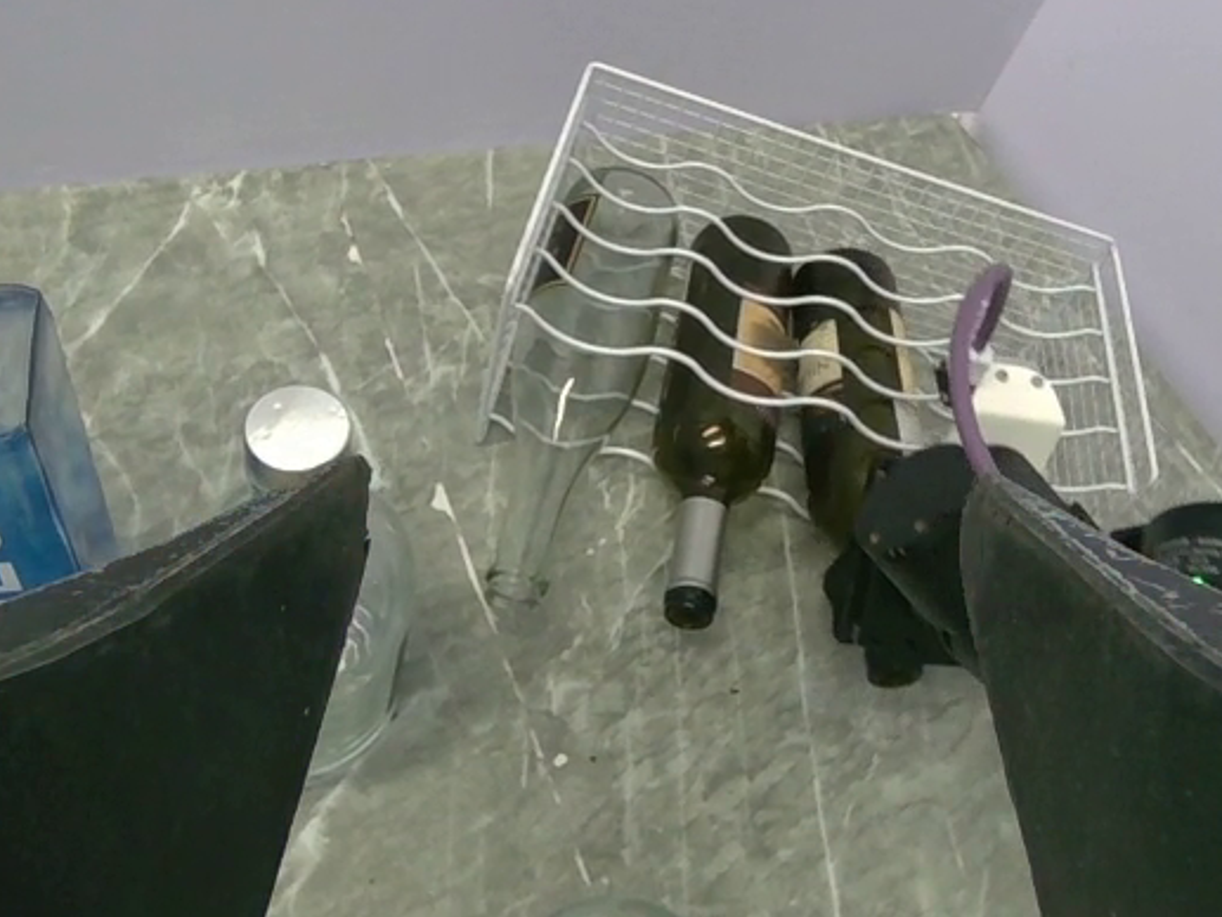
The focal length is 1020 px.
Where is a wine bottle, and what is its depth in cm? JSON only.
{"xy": [570, 386], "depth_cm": 58.8}
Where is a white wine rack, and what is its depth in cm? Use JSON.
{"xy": [904, 209], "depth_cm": 89.1}
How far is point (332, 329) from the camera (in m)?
0.64
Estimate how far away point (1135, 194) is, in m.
0.90
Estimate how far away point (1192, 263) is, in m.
0.86
